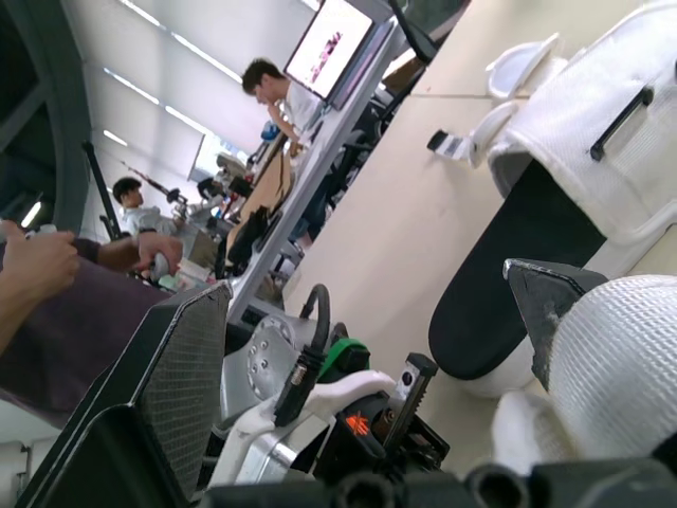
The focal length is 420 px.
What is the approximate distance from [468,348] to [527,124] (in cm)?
12.7

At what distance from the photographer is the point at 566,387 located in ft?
0.232

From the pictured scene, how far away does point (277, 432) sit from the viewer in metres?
0.165

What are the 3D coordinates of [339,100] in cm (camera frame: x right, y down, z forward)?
(-0.7, -44.6, 116.9)

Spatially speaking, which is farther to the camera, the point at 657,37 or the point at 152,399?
the point at 657,37

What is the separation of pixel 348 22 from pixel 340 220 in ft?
2.679

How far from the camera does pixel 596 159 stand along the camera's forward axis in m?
0.184

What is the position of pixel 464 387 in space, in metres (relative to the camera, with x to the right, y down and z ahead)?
(0.072, 0.076, 0.240)

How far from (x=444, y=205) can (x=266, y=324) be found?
208mm

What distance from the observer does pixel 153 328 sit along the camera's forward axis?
0.236 ft

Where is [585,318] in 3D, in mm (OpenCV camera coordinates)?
(40, 10, 68)

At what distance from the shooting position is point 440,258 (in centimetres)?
34.7

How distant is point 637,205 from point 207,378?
7.84 inches

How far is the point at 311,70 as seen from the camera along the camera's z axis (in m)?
1.256

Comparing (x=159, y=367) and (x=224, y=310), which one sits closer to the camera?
(x=159, y=367)

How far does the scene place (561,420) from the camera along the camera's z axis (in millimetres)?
74

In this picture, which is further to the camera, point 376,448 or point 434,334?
point 434,334

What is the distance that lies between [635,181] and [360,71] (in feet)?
3.557

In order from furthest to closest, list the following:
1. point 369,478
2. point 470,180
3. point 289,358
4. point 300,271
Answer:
point 300,271 → point 470,180 → point 289,358 → point 369,478

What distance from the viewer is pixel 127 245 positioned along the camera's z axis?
897 millimetres

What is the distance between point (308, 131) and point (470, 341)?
1.256 m

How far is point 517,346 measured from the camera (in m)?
0.211

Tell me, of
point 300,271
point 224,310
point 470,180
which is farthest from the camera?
point 300,271
